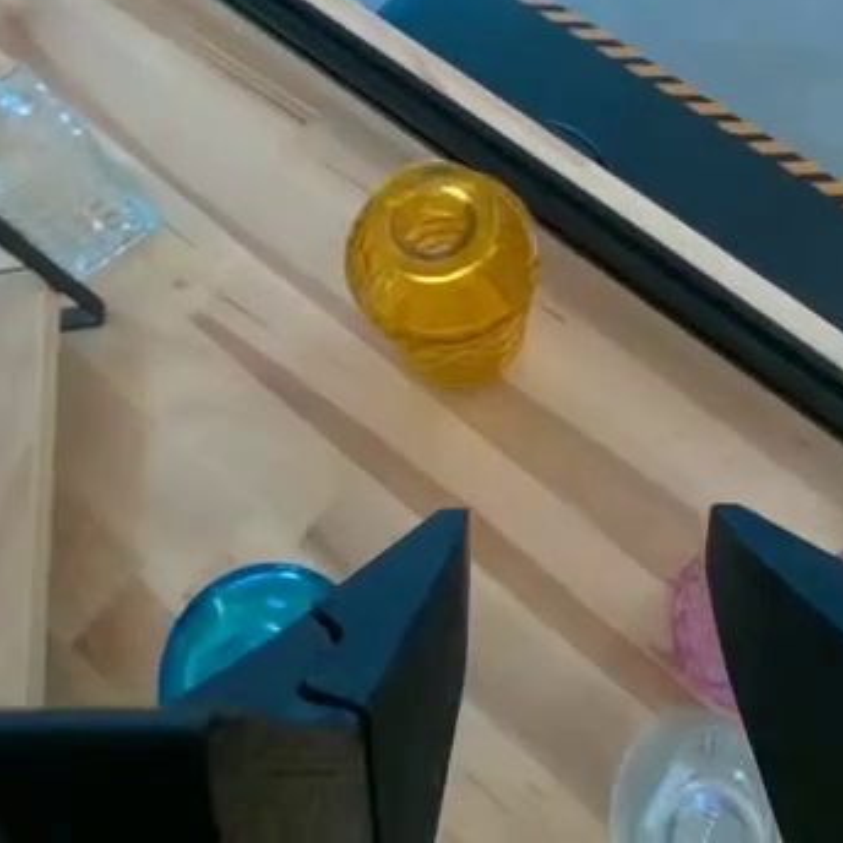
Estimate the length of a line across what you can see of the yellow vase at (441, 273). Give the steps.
True size ~ 6.8 cm
Opposite edges: (349, 252), (530, 294)
Size in the image = sqrt((530 - 349)**2 + (294 - 252)**2) = 186 px
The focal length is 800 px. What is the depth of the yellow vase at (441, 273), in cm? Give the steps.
Distance = focal length * true size / size in the image = 800 * 6.8 / 186 = 29.2 cm
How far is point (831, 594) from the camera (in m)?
0.076
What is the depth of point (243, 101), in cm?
41.1
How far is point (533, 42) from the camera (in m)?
1.380
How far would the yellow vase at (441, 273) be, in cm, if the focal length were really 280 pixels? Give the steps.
Distance = focal length * true size / size in the image = 280 * 6.8 / 186 = 10.2 cm
